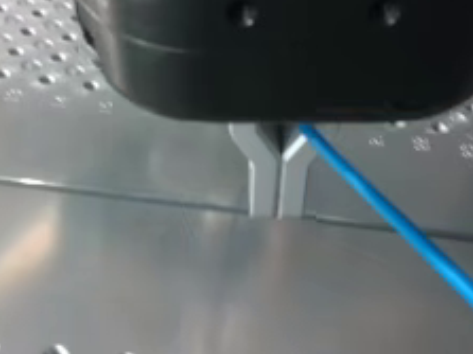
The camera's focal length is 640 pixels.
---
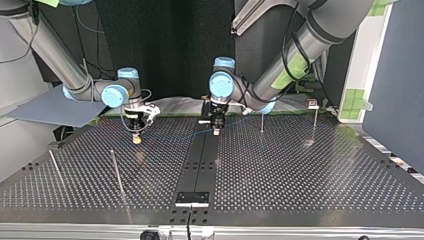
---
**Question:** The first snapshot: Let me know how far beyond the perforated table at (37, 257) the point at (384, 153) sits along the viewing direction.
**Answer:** 6.6 cm

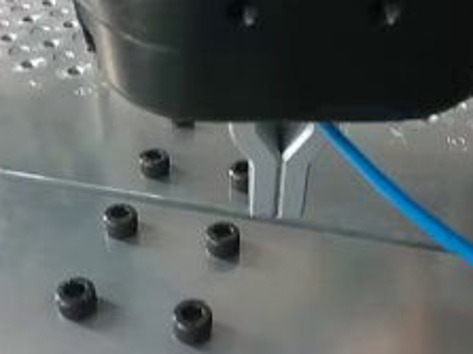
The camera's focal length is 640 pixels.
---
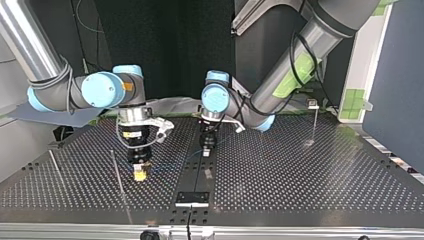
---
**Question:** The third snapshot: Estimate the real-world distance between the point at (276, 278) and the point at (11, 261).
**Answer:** 7.2 cm

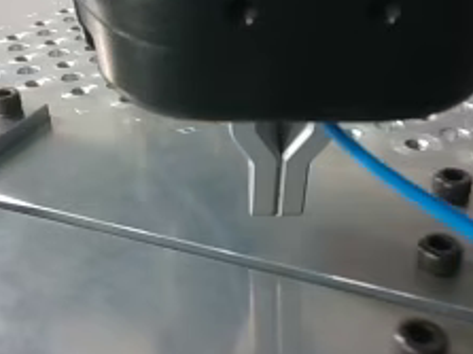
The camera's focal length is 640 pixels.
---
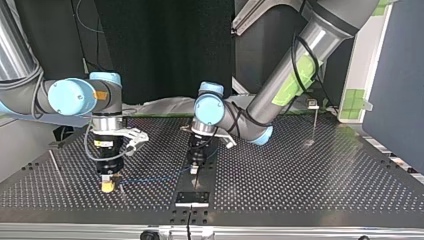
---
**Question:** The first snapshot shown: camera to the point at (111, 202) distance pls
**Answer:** 23.5 cm

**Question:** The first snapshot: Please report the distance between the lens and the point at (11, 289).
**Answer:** 20.1 cm

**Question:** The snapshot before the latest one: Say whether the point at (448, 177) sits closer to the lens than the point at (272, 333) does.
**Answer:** no

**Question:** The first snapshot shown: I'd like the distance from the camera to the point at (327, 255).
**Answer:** 22.7 cm

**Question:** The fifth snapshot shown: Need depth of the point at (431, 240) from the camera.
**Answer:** 14.7 cm

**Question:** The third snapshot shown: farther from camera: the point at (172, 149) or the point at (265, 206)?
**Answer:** the point at (172, 149)

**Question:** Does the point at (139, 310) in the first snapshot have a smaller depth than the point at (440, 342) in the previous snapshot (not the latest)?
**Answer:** no

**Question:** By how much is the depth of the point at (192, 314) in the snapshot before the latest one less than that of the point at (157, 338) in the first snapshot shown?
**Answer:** 5.9 cm

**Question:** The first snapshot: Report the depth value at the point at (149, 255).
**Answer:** 21.7 cm

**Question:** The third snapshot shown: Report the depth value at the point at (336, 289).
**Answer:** 17.0 cm

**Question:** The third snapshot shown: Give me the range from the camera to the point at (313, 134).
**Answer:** 14.2 cm

